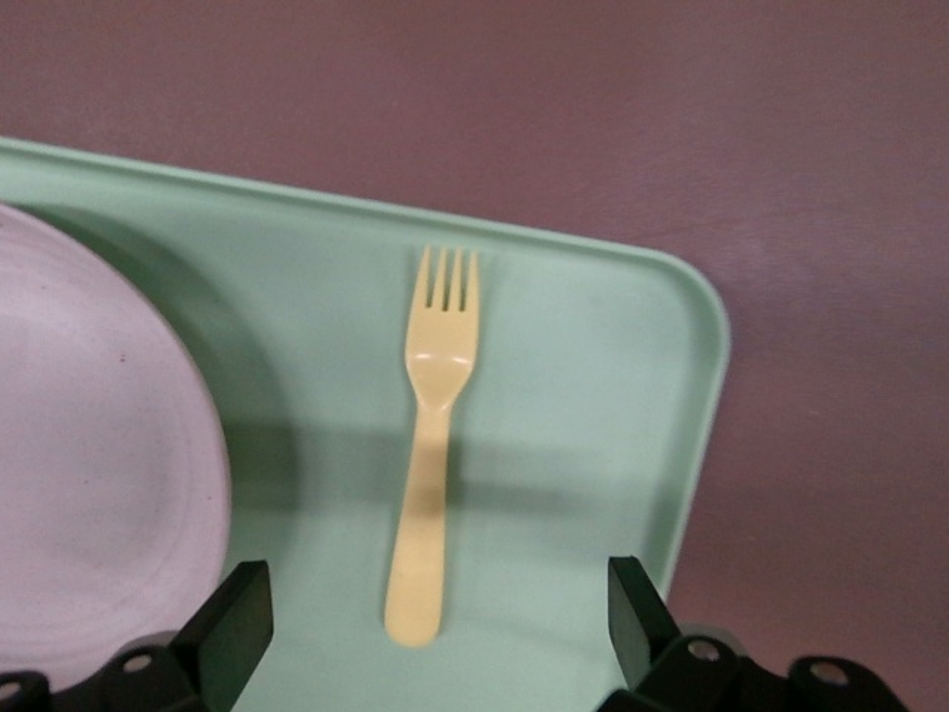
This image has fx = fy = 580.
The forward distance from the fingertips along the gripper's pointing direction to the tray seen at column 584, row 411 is 5.3 cm.
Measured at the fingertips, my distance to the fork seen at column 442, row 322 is 8.3 cm.
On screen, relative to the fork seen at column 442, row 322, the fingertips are lower.
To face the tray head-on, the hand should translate 5.1 cm right and 3.4 cm up.
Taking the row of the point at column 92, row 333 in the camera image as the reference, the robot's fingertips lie below it.
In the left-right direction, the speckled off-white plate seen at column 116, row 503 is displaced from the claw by 12.9 cm left.
